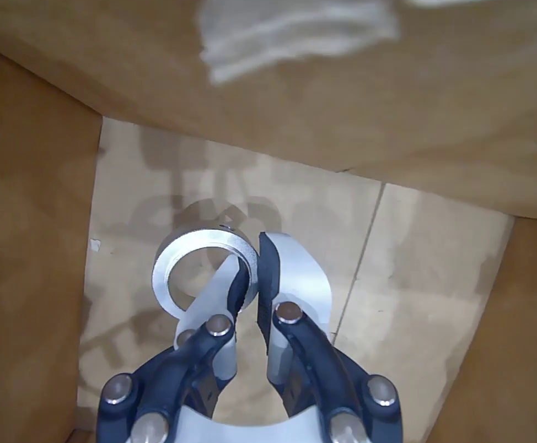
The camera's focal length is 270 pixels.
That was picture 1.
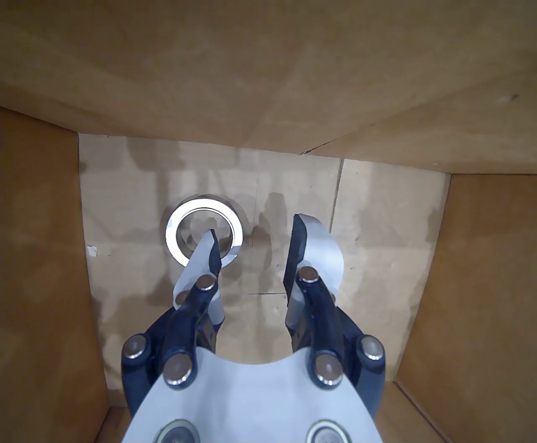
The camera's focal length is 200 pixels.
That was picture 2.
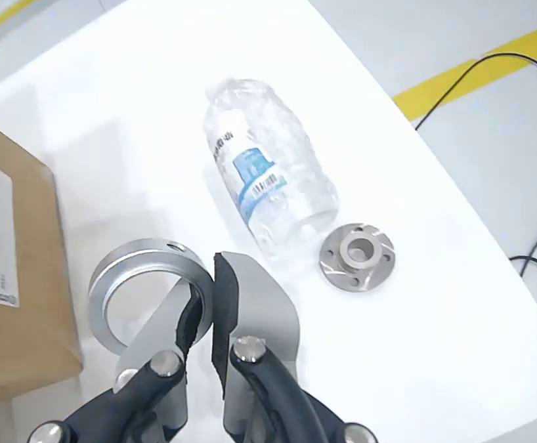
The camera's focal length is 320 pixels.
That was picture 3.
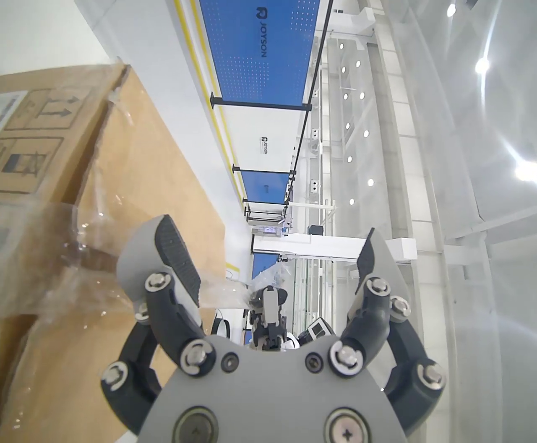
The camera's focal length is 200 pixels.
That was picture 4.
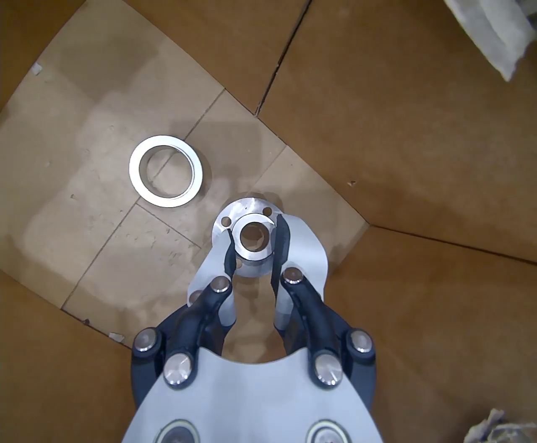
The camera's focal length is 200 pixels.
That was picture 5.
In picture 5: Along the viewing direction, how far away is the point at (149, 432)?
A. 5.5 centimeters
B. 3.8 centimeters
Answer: A. 5.5 centimeters
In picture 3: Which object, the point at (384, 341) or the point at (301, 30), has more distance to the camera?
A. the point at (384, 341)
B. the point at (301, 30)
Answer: B. the point at (301, 30)
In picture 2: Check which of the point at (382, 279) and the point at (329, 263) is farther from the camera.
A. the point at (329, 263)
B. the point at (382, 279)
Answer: B. the point at (382, 279)
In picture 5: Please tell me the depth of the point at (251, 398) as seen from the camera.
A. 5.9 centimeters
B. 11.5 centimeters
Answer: A. 5.9 centimeters
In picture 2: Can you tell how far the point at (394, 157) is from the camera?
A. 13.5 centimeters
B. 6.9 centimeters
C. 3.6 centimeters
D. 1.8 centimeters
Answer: A. 13.5 centimeters
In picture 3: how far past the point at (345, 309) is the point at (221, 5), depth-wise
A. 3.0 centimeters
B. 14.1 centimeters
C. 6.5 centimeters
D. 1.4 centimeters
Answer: B. 14.1 centimeters
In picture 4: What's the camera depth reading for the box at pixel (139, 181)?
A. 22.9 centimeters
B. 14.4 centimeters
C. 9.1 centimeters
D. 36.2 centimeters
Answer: B. 14.4 centimeters
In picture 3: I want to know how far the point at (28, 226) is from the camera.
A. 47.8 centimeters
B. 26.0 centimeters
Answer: B. 26.0 centimeters
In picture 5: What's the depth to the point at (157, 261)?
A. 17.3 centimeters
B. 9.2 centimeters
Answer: A. 17.3 centimeters
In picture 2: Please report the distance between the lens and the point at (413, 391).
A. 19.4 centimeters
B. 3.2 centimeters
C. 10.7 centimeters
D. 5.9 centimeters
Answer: A. 19.4 centimeters
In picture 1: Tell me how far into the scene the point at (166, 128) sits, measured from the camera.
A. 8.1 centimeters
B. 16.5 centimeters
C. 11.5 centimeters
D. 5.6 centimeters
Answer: B. 16.5 centimeters
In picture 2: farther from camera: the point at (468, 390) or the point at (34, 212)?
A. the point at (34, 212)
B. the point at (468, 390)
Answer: B. the point at (468, 390)
